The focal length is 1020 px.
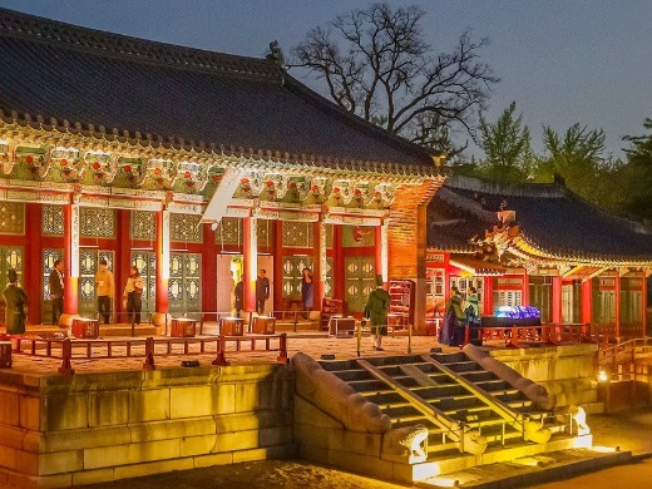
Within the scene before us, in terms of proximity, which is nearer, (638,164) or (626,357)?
(626,357)

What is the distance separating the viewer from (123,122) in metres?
22.2

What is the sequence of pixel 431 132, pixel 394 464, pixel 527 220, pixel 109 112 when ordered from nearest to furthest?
pixel 394 464, pixel 109 112, pixel 527 220, pixel 431 132

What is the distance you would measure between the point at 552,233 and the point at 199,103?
13.6 meters

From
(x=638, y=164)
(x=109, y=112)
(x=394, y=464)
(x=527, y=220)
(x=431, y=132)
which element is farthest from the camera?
(x=431, y=132)

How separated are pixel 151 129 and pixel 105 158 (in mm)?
1252

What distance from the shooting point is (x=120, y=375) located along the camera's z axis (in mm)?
15760

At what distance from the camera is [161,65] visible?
93.4 ft

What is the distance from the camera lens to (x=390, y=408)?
57.7 feet

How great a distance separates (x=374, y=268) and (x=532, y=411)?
32.3 feet

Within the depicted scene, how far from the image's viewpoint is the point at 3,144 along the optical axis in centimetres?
2066

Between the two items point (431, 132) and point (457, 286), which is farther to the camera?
point (431, 132)

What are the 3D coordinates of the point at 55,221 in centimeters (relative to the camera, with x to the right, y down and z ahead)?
(-624, -54, 2354)

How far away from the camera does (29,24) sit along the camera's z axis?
2597cm

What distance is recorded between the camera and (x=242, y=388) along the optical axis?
17.5 m

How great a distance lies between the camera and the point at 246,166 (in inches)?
938

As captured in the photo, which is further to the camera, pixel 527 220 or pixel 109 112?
pixel 527 220

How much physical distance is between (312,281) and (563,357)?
7301mm

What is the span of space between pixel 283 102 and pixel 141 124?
26.6ft

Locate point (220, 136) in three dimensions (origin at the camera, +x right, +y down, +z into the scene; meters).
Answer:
(-2.49, -2.55, 23.92)

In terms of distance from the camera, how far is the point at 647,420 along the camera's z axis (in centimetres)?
2335

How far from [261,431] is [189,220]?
9.73 metres

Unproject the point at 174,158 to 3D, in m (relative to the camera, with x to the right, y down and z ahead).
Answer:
(-3.31, -1.88, 22.30)
